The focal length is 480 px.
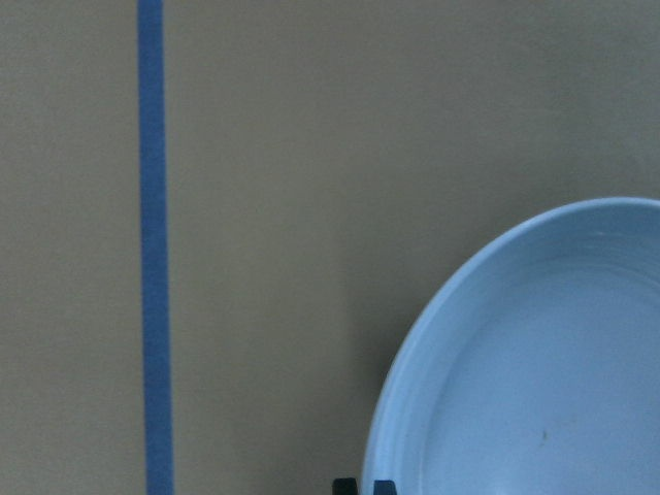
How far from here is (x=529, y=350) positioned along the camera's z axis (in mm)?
189

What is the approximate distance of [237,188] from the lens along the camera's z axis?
191 mm

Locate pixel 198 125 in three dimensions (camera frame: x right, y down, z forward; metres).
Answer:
(-0.053, -0.050, 0.192)

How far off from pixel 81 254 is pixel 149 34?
92 mm

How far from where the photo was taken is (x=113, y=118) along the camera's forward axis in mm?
189

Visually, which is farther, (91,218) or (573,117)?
(573,117)

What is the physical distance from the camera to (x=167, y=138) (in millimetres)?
190

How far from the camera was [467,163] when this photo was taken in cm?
20.1

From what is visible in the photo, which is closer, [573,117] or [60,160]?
[60,160]

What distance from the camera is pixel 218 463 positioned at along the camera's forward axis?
0.18 metres

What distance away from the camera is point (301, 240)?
192 millimetres

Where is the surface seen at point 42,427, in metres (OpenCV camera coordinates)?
(-0.107, 0.066, 0.177)

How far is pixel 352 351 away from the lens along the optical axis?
19.0cm

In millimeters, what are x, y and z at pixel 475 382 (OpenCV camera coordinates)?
(56, 51, 185)

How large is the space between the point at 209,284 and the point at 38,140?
87 mm

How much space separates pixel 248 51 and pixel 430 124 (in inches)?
3.19

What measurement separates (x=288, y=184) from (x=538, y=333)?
0.381ft

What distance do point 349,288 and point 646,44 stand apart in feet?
0.57

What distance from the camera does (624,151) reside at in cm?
20.9

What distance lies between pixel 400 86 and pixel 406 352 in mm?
109
